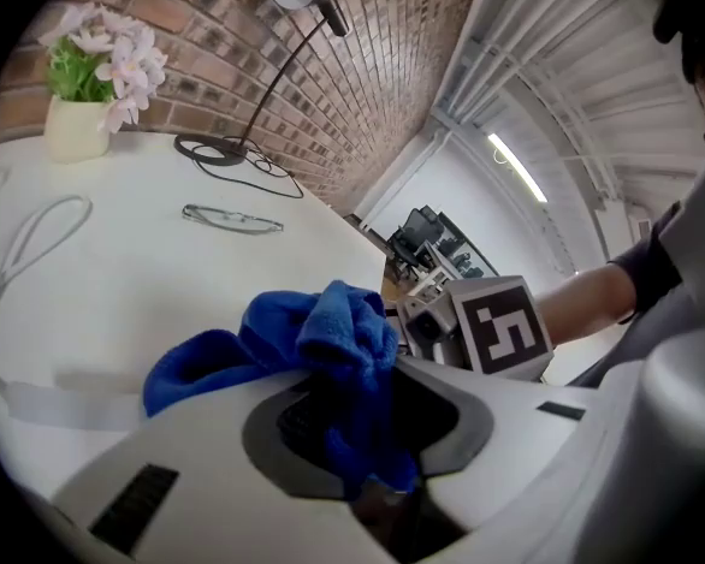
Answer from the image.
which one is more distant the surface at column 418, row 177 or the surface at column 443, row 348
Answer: the surface at column 418, row 177
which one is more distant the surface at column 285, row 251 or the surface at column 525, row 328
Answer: the surface at column 285, row 251
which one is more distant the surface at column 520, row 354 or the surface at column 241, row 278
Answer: the surface at column 241, row 278
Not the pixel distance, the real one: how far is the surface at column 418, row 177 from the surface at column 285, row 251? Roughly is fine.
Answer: 3525 millimeters
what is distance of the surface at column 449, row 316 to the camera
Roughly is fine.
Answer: 115 millimeters
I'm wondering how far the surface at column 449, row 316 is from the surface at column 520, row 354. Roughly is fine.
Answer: 56 millimeters
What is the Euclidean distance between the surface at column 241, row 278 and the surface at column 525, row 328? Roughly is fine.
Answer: 256 millimeters
